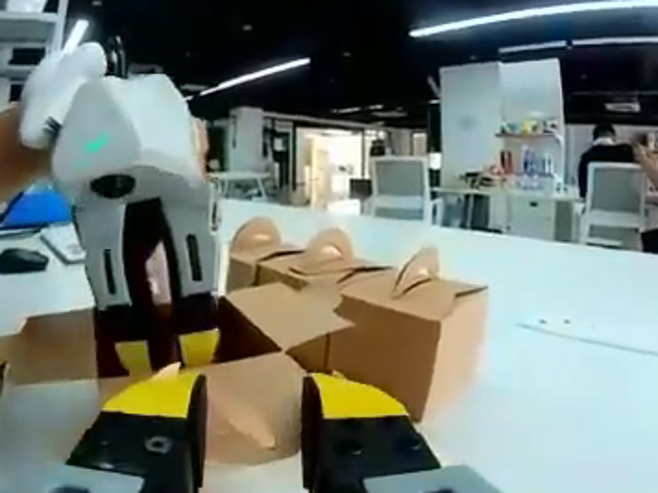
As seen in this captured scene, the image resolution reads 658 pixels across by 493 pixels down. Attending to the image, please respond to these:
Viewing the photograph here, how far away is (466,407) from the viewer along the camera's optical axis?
27.6cm

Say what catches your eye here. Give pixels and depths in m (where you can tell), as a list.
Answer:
- desk (618, 432)
- open paper box (257, 368): 0.181 m

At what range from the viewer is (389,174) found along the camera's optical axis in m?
2.833

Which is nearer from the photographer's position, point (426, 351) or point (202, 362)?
point (202, 362)

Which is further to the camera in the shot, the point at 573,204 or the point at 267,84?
the point at 267,84

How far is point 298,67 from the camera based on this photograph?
4.733 metres

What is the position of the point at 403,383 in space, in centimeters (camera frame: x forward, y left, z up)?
(26.9, -5.7, -9.9)

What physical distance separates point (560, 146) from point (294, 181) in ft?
11.210

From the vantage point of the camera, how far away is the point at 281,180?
205.45 inches

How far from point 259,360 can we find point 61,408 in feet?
0.568

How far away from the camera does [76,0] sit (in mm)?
2657

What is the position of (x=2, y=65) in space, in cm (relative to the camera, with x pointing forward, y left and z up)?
(213.2, 267.3, 146.1)

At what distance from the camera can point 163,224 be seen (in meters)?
0.207

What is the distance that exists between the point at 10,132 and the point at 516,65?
436.0 cm

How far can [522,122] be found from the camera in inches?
136.03

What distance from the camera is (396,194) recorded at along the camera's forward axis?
2823 millimetres

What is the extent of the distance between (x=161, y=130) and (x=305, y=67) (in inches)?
203.56

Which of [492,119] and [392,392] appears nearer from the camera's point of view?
[392,392]
